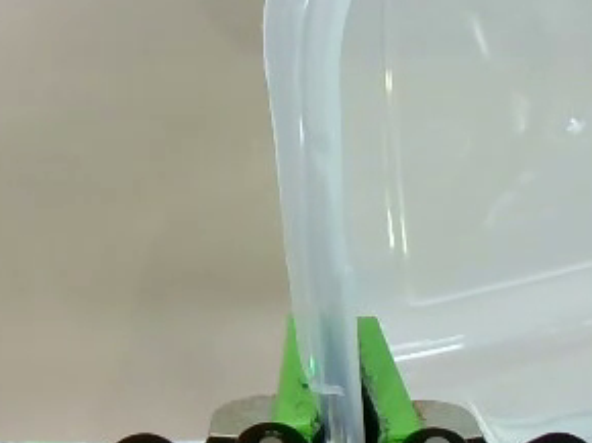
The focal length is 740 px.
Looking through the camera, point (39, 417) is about 39.7 centimeters away.
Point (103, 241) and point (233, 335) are 8.5 centimeters apart.
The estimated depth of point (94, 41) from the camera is 30.8 centimeters.
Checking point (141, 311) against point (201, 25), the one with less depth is point (201, 25).
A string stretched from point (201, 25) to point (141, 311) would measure 14.9 centimeters.
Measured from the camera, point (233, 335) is 38.3 centimeters away.
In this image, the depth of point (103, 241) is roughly 35.1 centimeters.
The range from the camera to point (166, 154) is 33.5 centimeters.
